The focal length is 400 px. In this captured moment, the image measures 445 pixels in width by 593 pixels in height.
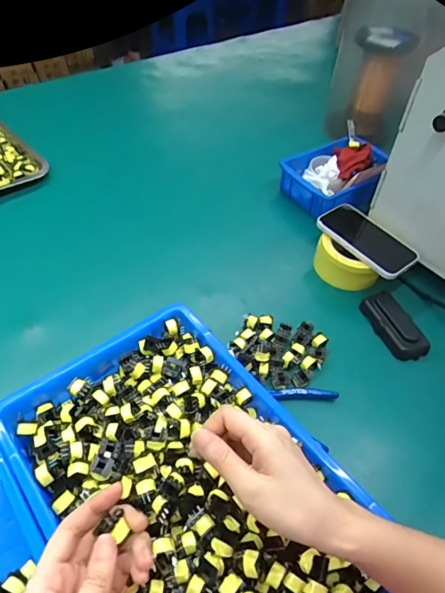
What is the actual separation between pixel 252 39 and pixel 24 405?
4.132 ft

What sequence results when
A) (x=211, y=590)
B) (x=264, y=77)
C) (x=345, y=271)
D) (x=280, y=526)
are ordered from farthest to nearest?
(x=264, y=77) > (x=345, y=271) > (x=211, y=590) > (x=280, y=526)

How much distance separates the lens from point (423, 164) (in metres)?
0.537

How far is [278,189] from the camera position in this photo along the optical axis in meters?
0.771

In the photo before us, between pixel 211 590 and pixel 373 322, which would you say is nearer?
pixel 211 590

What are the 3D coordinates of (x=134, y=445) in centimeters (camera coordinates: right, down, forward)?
(-8.8, 15.0, 40.6)

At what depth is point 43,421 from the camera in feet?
1.425

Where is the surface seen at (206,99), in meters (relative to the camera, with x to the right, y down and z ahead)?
(-0.043, -0.524, 1.079)

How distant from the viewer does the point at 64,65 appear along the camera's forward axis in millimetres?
2372

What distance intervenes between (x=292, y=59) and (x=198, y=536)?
1.148m

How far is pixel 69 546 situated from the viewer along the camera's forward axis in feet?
0.900

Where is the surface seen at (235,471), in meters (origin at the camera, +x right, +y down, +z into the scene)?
(0.009, 0.127, 0.293)

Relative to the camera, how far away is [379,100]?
779mm

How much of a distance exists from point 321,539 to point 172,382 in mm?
228

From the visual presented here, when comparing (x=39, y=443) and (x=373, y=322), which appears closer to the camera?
(x=39, y=443)

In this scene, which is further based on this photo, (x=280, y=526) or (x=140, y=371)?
(x=140, y=371)

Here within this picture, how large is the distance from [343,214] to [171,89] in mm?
703

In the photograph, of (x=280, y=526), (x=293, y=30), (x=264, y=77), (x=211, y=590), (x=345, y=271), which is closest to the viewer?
(x=280, y=526)

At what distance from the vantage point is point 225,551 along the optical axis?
32.9 cm

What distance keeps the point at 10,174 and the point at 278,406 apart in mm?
629

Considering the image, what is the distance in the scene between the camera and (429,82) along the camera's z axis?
470 millimetres

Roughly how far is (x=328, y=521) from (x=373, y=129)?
0.738 metres

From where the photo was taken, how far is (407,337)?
537mm
